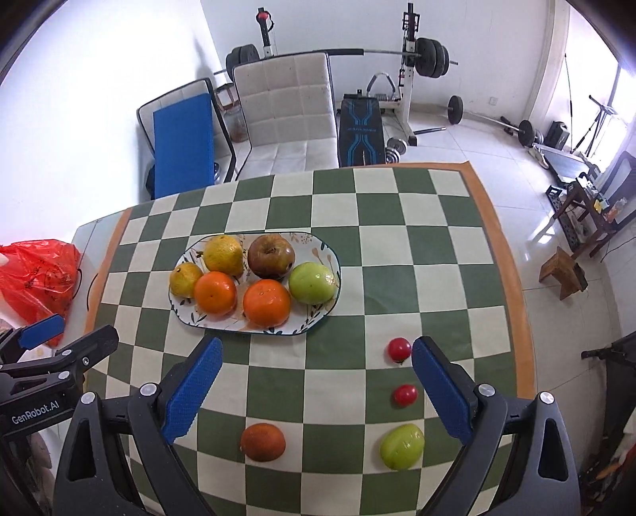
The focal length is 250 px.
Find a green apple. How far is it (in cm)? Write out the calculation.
Position in the image: (312, 282)
Endpoints: (288, 276), (337, 290)
Size in pixels = √((337 − 288)² + (290 − 276)²) = 51 px
Physical size ≈ 6.3 cm
Depth = focal length × physical size / size in pixels = 250 × 6.3 / 51 = 30.9 cm
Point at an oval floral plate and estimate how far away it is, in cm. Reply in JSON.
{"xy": [323, 313], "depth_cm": 30.8}
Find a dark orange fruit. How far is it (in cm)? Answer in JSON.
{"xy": [263, 442], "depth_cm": 22.4}
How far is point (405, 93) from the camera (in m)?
1.428
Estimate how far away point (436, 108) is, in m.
1.735
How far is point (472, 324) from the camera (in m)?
0.300
